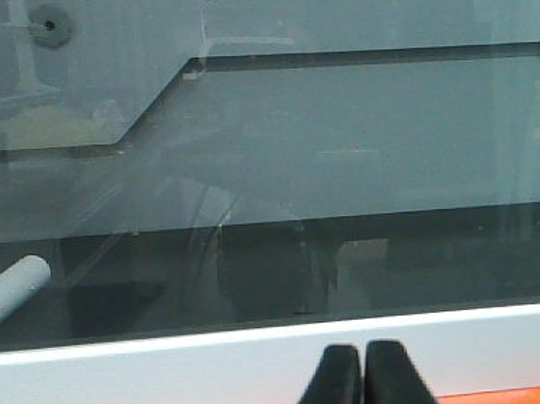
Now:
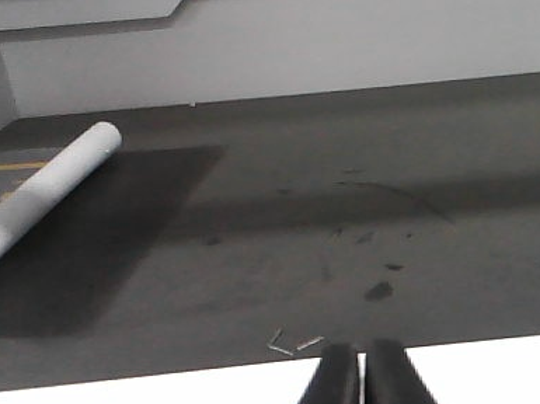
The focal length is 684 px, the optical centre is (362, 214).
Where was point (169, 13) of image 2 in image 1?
[116, 140]
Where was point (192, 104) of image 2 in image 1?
[135, 233]
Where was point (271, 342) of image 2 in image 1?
out of view
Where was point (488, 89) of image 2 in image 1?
[444, 222]
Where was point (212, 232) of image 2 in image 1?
hidden
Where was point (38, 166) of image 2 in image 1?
out of view
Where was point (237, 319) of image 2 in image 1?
out of view
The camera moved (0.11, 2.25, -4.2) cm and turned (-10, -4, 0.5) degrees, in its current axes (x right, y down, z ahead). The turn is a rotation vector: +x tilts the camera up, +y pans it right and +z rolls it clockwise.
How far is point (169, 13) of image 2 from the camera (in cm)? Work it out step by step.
Match in image 1: (116, 140)
Lens distortion: small
Corrected for the turn = (116, 140) rotated by (10, 4, -0.5) degrees = (160, 21)
Parallax in x = 160 − 169 = -9 px, too small to triangulate
Depth ≈ 96.6 cm
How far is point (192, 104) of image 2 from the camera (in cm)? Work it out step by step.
Match in image 1: (135, 233)
Lens distortion: small
Corrected for the turn = (135, 233) rotated by (10, 4, -0.5) degrees = (185, 115)
Parallax in y = 115 − 104 = 11 px
Pixels from centre = 115 − 214 = -99 px
Depth = (focal length × move down − pixels from centre × move ahead) ÷ parallax = (684 × 2.25 − (-99) × (-4.2)) ÷ 11 = (1539 − 415.8) ÷ 11 = 1123.2 ÷ 11 = 102.1 cm
